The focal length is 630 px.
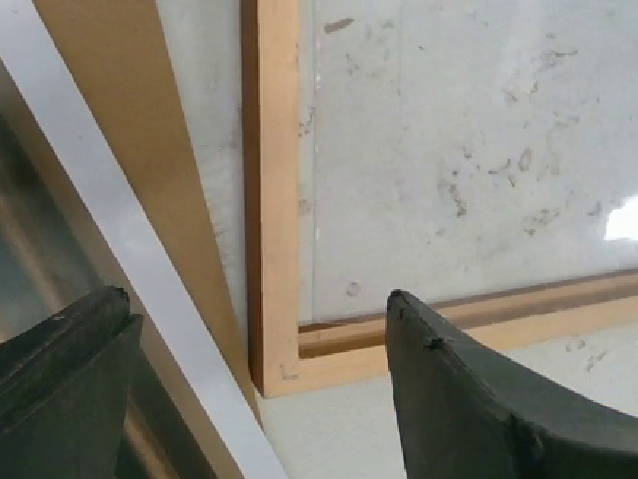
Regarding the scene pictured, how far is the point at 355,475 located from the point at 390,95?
0.593 ft

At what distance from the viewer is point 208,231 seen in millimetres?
239

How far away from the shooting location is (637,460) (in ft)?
0.15

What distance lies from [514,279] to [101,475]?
9.39 inches

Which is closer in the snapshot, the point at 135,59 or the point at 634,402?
the point at 135,59

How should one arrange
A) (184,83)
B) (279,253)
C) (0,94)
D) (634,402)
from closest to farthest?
(0,94), (184,83), (279,253), (634,402)

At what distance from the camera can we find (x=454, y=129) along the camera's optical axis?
0.903 feet

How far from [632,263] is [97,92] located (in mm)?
283

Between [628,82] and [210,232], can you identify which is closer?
[210,232]

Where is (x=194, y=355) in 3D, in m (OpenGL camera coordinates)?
(-0.050, -0.046, -0.251)

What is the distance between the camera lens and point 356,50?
0.807 ft

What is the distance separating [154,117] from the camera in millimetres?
218

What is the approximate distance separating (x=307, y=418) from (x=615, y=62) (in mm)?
218

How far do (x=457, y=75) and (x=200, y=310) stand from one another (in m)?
0.14

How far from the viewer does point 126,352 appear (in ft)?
0.46

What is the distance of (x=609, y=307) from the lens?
34.5cm

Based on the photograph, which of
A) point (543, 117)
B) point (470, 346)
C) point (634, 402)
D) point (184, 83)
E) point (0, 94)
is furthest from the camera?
point (634, 402)

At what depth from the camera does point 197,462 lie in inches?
10.55

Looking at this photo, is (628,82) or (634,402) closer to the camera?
(628,82)

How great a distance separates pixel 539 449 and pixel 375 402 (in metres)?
0.24

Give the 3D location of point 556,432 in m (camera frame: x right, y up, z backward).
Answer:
(0.025, -0.021, -0.069)

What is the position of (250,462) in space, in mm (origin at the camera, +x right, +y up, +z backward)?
(-31, -98, -279)

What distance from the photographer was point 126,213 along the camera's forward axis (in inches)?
8.79
